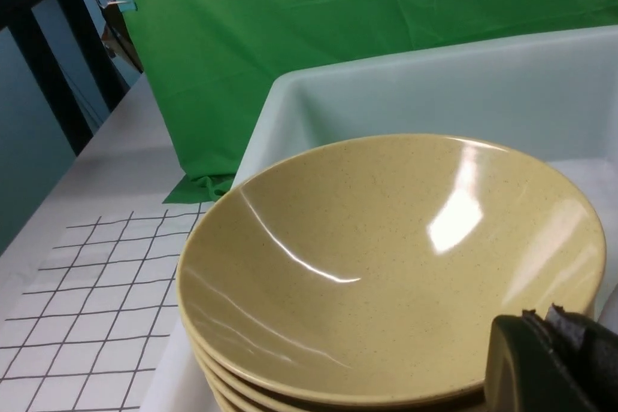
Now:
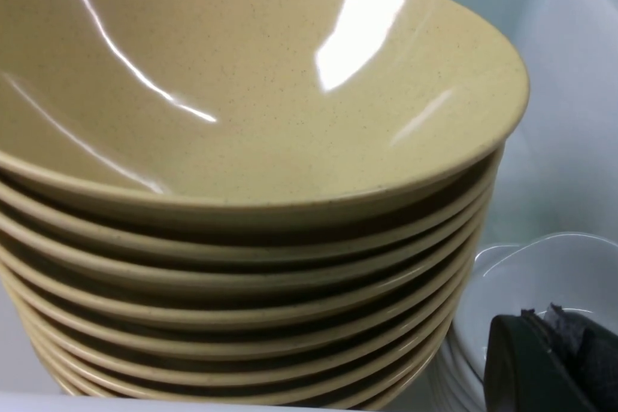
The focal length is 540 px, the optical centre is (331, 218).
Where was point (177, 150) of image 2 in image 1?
[333, 302]
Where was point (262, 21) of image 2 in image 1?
[382, 188]
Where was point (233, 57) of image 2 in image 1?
[364, 219]
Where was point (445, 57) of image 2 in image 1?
[536, 209]
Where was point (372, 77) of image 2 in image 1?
[478, 222]
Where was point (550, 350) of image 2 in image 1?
on the gripper
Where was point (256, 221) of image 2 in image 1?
[414, 405]
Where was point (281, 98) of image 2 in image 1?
[406, 245]
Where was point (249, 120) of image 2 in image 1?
[383, 266]
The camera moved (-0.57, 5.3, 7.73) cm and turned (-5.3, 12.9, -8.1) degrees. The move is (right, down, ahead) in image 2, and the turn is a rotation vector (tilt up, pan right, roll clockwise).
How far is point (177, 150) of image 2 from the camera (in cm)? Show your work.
Match in image 1: (333, 302)
Lens distortion: small
Without the rotation = (333, 302) rotated by (5.3, -12.9, 8.1) degrees = (202, 244)
Parallax in y = 244 - 150 = 94 px
Pixels from centre = 244 - 218 = 26 px
Depth = (focal length × move down - pixels from centre × move ahead) / parallax = (540 × 5.3 - 26 × 7.73) / 94 = (2862 - 200.98) / 94 = 2661.02 / 94 = 28.3 cm
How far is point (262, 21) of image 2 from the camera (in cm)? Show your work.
Match in image 1: (382, 188)
Lens distortion: small
Without the rotation = (382, 188) rotated by (5.3, -12.9, 8.1) degrees = (267, 136)
Parallax in y = 136 - 21 = 115 px
Pixels from centre = 136 - 218 = -82 px
Depth = (focal length × move down - pixels from centre × move ahead) / parallax = (540 × 5.3 - (-82) × 7.73) / 115 = (2862 - (-633.86)) / 115 = 3495.86 / 115 = 30.4 cm
